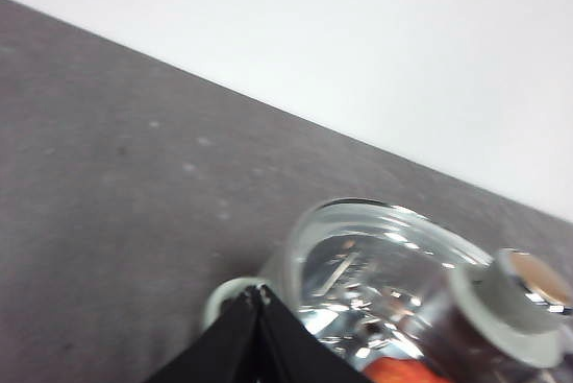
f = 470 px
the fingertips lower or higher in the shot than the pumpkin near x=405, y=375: higher
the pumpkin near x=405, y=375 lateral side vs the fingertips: right
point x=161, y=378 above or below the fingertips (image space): below
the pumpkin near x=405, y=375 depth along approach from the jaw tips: 10.9 centimetres
